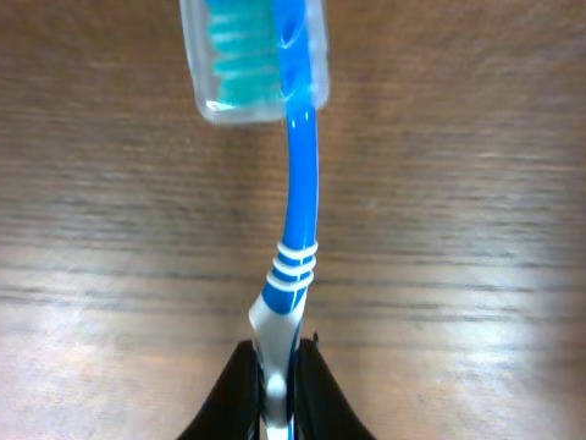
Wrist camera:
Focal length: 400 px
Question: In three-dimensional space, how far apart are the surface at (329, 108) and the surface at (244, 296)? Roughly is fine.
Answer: 5 centimetres

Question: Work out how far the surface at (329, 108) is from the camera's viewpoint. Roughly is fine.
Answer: 9 centimetres

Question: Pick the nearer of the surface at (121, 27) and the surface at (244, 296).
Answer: the surface at (121, 27)

